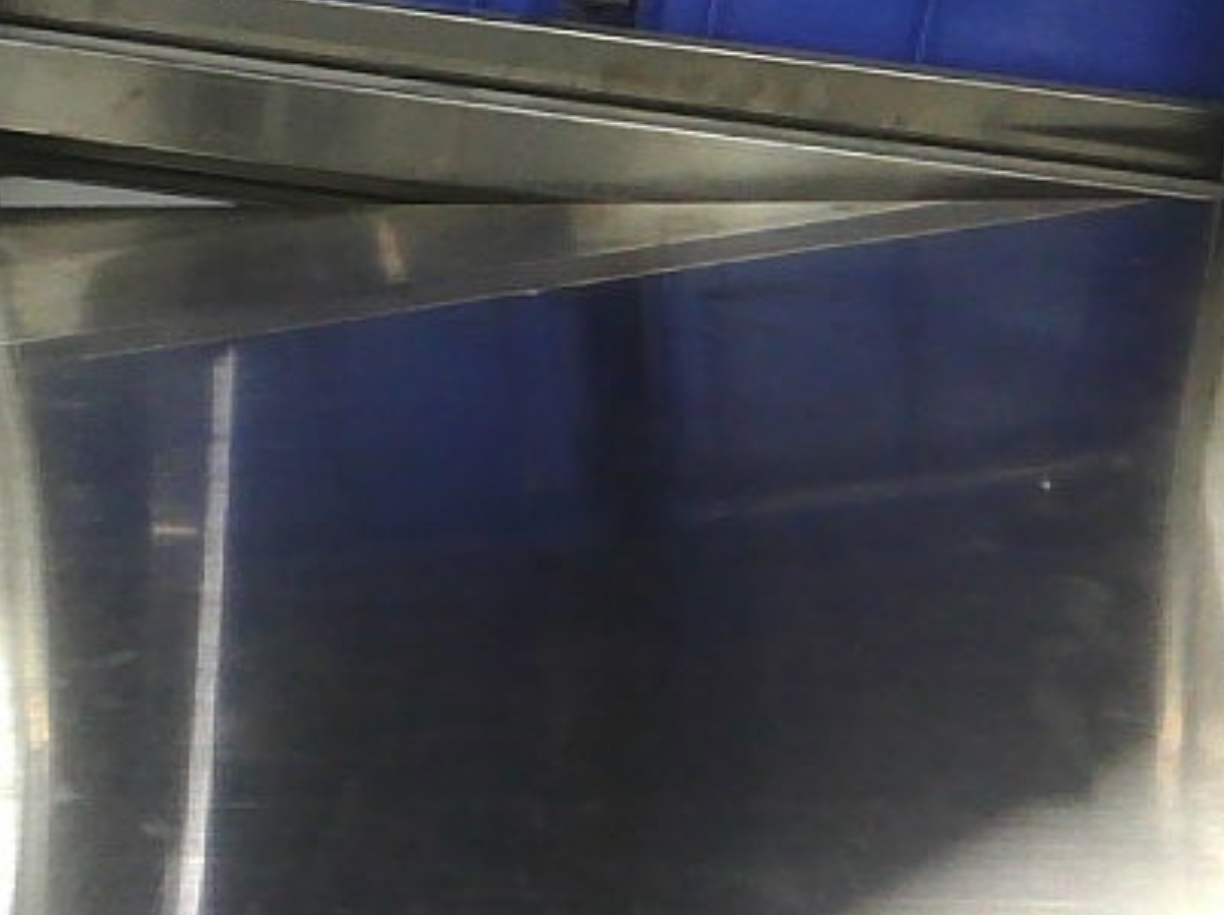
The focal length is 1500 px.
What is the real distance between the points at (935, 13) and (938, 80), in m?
0.034
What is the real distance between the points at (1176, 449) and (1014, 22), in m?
0.222
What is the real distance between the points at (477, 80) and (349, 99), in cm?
6.8
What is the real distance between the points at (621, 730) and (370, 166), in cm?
40.1
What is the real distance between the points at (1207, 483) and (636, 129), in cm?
31.6
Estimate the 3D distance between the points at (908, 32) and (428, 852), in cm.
54.2
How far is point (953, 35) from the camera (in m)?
0.710
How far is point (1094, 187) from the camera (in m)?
0.694
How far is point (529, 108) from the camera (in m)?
0.694
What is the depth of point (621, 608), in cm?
35.6
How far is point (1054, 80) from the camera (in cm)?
71.9
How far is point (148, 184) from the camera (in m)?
0.738
